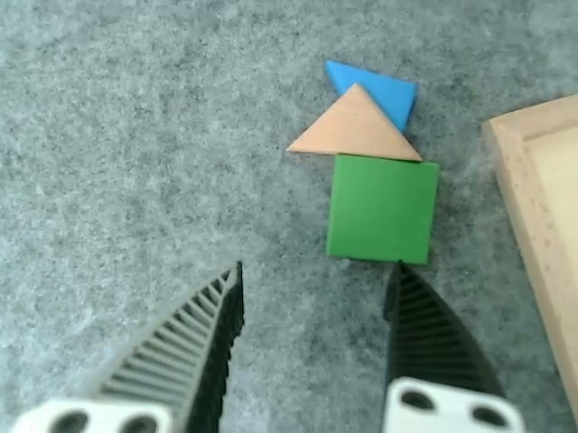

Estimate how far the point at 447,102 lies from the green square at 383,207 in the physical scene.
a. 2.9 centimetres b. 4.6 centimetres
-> b. 4.6 centimetres
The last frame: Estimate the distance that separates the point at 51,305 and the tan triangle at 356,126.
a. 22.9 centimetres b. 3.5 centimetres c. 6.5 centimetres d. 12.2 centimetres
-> d. 12.2 centimetres
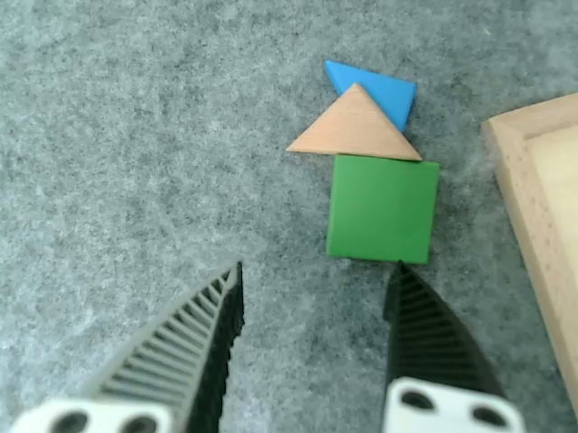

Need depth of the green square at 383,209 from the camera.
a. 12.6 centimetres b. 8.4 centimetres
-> a. 12.6 centimetres
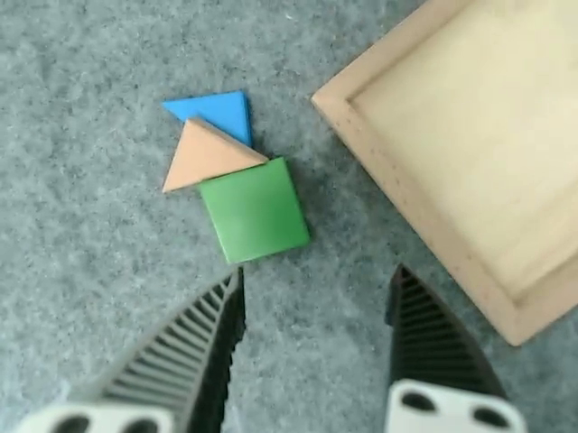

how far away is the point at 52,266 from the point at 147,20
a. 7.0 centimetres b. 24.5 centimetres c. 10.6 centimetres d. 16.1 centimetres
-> c. 10.6 centimetres
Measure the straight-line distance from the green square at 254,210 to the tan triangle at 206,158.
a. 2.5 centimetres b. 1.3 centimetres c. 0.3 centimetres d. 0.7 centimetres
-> a. 2.5 centimetres
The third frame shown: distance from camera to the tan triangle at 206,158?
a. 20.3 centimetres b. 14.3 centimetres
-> b. 14.3 centimetres
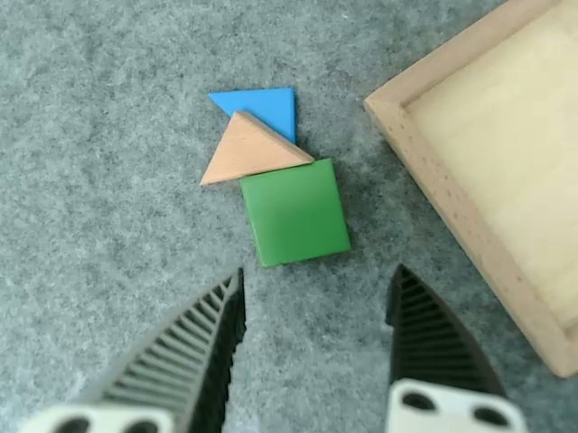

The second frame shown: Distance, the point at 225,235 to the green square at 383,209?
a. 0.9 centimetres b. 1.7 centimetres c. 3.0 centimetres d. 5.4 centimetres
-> d. 5.4 centimetres
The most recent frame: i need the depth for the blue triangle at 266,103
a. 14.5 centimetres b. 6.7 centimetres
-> a. 14.5 centimetres
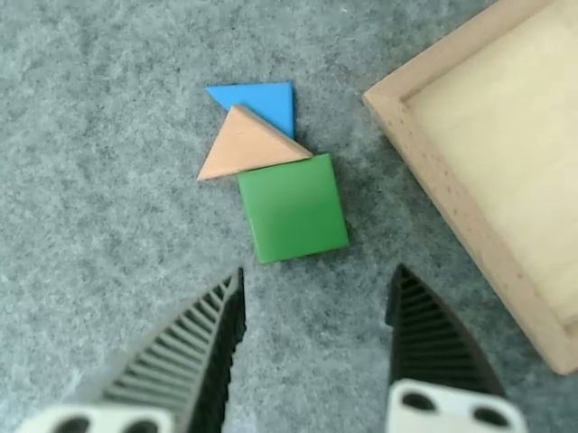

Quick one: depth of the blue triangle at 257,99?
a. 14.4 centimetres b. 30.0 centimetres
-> a. 14.4 centimetres
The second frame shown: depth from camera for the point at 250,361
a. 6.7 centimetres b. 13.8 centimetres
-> b. 13.8 centimetres
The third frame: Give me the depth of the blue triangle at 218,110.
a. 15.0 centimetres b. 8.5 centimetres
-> a. 15.0 centimetres
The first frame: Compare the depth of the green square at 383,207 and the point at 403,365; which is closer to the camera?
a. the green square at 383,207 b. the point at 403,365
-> b. the point at 403,365
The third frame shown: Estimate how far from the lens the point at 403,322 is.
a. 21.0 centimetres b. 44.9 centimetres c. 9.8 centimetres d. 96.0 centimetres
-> c. 9.8 centimetres
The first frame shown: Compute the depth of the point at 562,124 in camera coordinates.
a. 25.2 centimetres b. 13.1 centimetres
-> b. 13.1 centimetres
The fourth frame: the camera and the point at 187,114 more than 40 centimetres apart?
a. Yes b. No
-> b. No
